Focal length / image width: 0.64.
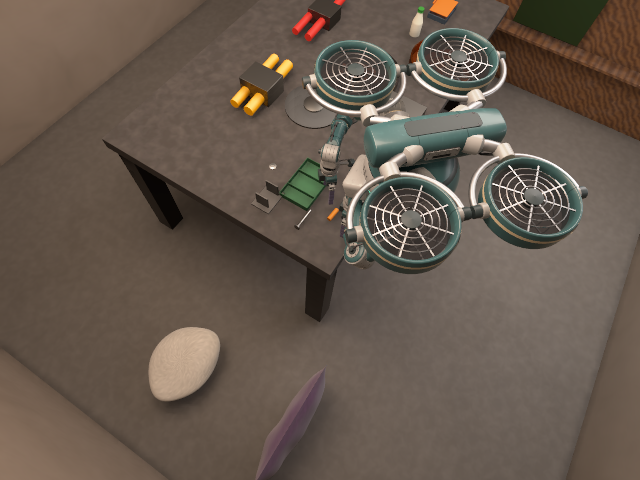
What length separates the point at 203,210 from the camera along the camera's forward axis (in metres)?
2.609

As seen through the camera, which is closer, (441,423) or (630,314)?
(441,423)

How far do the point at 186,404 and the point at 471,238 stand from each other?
6.217 feet

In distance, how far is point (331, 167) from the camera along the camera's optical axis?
4.710 ft

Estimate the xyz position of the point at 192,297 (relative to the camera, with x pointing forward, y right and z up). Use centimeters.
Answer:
(235.4, -72.1, -32.5)

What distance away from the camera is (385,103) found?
47.79 inches

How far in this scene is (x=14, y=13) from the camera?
2313mm

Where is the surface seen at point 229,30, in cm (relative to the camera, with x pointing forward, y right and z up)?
(221.3, -48.1, 111.4)

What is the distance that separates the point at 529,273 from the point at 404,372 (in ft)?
3.288

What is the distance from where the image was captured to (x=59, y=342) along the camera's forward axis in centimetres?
221.1

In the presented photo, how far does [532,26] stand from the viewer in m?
2.801

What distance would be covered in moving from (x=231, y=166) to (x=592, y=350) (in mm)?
2182

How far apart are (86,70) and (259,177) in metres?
1.946

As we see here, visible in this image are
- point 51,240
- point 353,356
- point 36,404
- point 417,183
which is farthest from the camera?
point 51,240

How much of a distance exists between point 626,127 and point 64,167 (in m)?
3.901

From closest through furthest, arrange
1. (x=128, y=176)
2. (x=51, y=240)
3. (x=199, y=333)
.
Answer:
(x=199, y=333) → (x=51, y=240) → (x=128, y=176)

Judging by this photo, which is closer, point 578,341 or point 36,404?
point 36,404

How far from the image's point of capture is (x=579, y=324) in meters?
2.384

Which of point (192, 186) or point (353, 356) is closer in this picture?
point (192, 186)

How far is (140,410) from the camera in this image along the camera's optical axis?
2.081 meters

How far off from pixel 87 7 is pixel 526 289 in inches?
127.74

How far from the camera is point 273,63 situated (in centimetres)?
204.6

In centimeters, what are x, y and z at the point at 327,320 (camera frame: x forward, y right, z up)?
(232.9, 4.2, -45.1)
